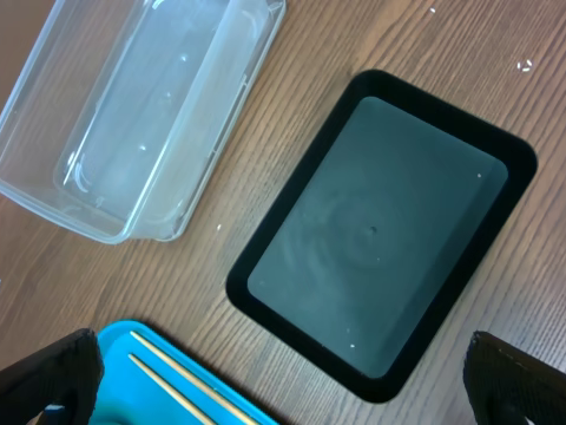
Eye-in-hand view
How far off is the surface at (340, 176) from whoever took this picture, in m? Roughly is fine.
Maybe 0.40 m.

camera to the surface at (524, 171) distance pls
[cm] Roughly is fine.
Roughly 34 cm from the viewpoint.

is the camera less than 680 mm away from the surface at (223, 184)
yep

